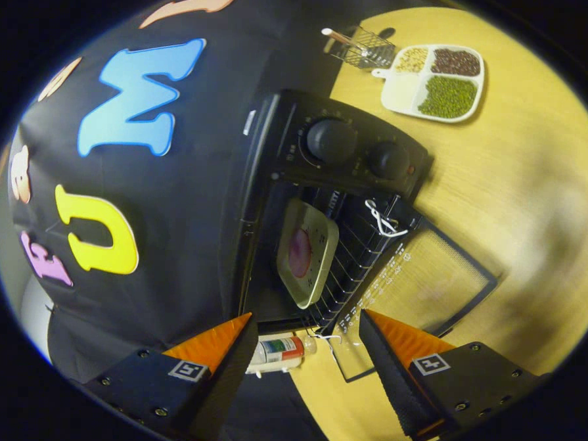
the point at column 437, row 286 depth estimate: 5.6 in
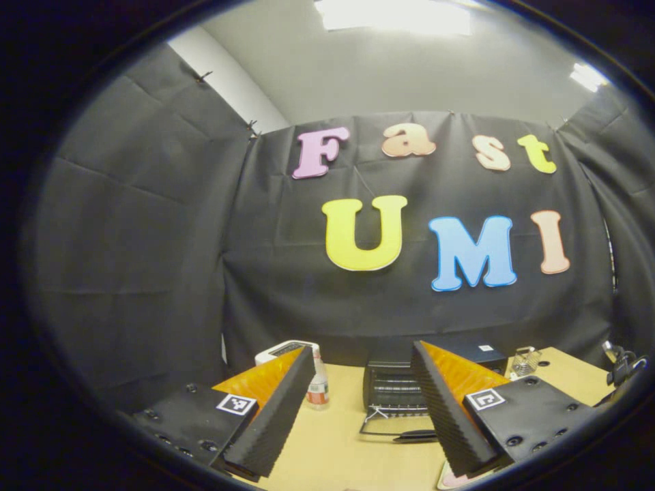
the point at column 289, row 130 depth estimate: 48.7 in
